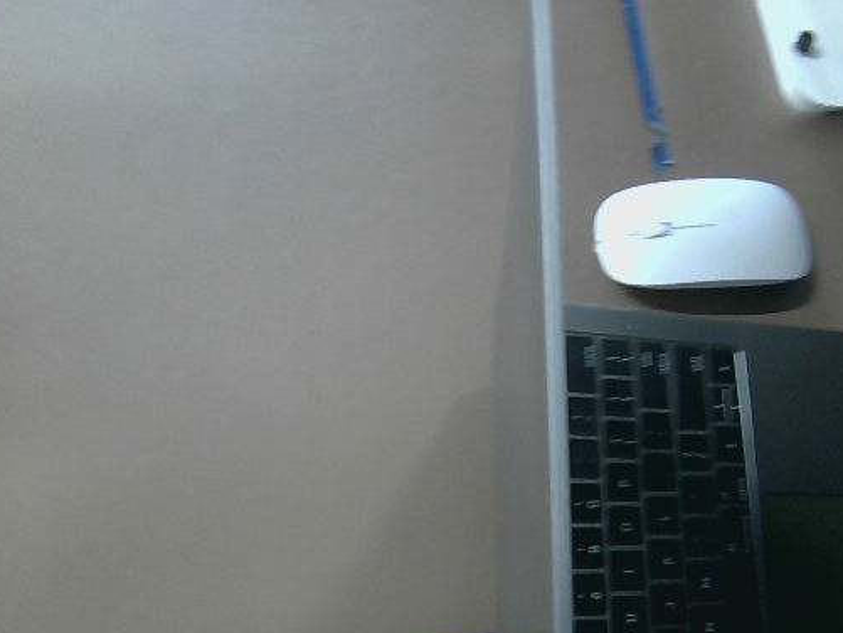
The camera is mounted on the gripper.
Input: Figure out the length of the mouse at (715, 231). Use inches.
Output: I make the mouse at (715, 231) about 4.4 inches.
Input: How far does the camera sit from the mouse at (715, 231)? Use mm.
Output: The mouse at (715, 231) sits about 392 millimeters away.
